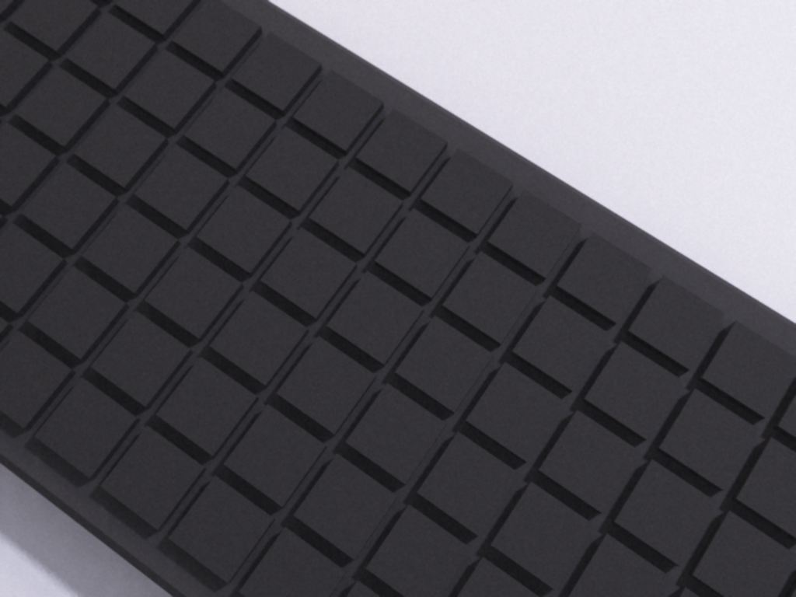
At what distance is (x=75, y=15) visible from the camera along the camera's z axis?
0.226 meters

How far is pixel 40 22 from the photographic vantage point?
0.738ft

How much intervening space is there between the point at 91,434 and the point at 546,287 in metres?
0.108

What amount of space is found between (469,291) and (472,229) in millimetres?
15

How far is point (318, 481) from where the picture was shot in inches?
7.54

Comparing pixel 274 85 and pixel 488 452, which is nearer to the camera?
pixel 488 452

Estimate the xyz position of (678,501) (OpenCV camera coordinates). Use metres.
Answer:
(0.060, 0.044, 0.190)

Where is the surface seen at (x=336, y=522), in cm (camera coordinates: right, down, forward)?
(-1.3, 4.8, 18.9)

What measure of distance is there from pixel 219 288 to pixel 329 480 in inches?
2.01

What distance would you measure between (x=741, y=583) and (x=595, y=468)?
0.037 metres

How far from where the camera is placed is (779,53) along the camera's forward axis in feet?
0.788

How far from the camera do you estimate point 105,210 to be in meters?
0.210

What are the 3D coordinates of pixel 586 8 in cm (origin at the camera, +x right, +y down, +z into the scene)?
(5.2, -8.0, 24.5)

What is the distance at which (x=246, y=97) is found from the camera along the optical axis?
8.73 inches

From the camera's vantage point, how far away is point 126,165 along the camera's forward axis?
0.213 metres

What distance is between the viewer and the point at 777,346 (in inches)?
7.85

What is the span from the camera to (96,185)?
21.2cm

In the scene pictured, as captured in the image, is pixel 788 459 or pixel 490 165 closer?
pixel 788 459

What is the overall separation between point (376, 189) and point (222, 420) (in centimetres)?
6.5

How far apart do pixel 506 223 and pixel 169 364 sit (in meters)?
0.084

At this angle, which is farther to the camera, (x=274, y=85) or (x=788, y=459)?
(x=274, y=85)
